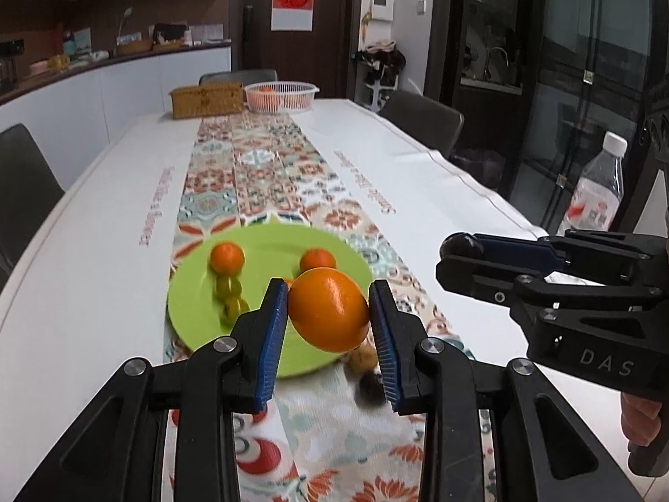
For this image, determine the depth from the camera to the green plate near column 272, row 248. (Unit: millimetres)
376 mm
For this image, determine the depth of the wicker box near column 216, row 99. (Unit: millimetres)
940 mm
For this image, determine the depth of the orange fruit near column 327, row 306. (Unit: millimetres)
105 mm
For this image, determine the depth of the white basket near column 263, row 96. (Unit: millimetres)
978 mm
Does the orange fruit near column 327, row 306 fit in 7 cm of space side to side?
yes
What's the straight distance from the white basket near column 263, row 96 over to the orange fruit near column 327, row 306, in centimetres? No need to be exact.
99 cm
